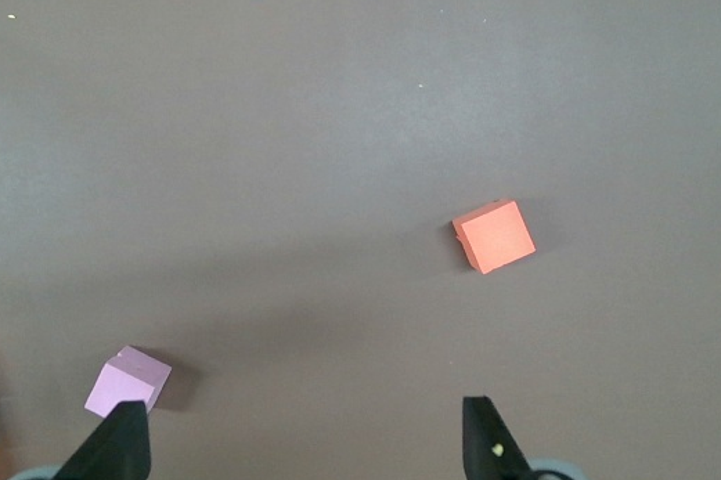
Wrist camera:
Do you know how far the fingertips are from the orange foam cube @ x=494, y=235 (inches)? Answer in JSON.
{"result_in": 17.2}
